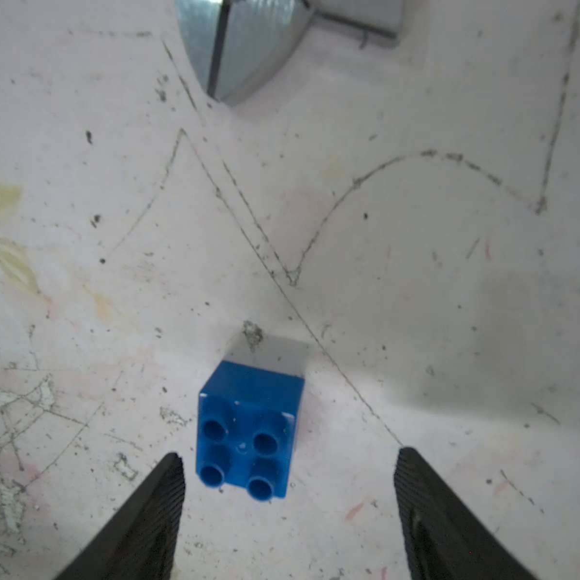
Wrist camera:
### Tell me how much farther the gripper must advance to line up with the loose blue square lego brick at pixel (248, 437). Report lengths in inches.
0.3 in ahead.

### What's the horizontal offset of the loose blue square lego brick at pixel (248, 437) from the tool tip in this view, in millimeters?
Probably 12 mm left.

